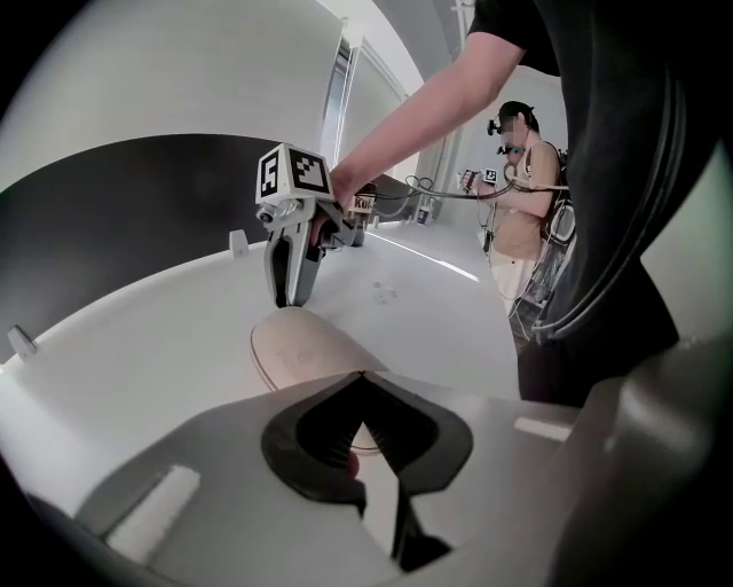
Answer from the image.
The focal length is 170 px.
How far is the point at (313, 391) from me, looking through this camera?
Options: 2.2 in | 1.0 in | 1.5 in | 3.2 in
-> 3.2 in
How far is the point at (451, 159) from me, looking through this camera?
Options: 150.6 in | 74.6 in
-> 74.6 in
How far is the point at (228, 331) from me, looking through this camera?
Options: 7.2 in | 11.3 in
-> 7.2 in
